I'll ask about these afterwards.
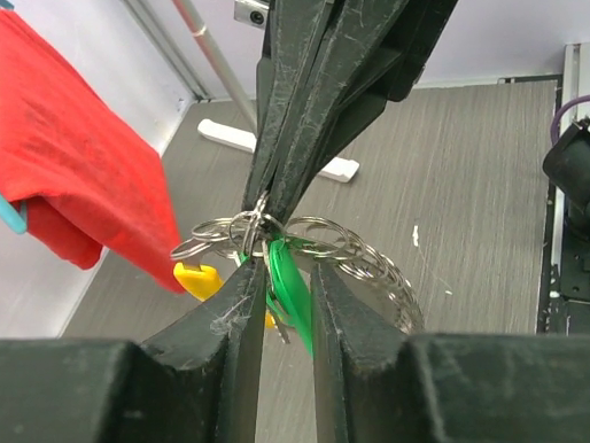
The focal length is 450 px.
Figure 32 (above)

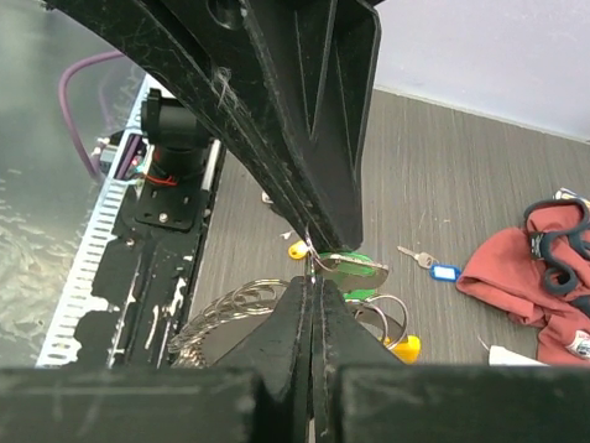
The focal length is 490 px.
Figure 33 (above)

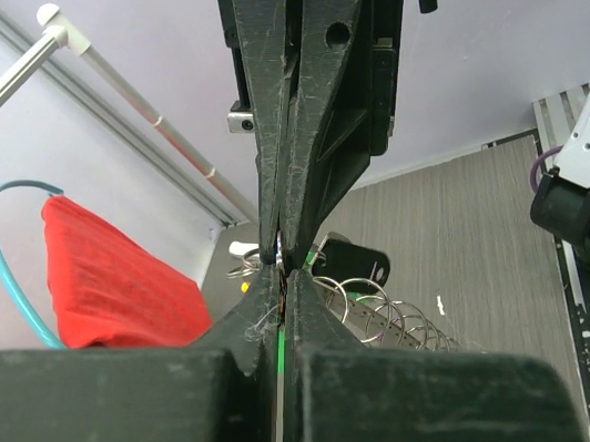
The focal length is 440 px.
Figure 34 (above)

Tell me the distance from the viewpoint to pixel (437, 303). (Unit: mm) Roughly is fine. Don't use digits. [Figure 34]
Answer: Six hundred eleven millimetres
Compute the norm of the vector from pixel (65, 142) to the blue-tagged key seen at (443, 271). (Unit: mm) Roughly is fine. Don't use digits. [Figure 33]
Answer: Five hundred twenty-seven millimetres
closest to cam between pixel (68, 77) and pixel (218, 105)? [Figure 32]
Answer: Pixel (68, 77)
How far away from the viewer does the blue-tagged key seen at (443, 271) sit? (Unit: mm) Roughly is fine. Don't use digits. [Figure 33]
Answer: Six hundred fifty-three millimetres
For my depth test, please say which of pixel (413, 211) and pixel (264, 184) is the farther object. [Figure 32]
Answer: Pixel (413, 211)
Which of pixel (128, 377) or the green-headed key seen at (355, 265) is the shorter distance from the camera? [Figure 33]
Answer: Pixel (128, 377)
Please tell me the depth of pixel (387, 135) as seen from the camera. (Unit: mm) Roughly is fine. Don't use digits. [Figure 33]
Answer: Seven hundred seventy-four millimetres
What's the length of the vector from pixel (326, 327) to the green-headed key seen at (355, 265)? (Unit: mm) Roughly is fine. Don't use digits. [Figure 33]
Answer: Fifty-four millimetres
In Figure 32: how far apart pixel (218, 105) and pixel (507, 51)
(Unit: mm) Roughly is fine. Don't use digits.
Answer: Five hundred fifty-one millimetres
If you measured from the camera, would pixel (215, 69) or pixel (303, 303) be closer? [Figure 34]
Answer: Pixel (303, 303)
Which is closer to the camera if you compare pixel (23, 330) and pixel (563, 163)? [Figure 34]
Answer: Pixel (563, 163)
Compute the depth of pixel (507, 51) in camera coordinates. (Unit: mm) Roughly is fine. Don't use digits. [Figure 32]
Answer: Six hundred ninety-nine millimetres
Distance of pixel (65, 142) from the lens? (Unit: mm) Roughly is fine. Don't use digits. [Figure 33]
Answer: Six hundred forty millimetres
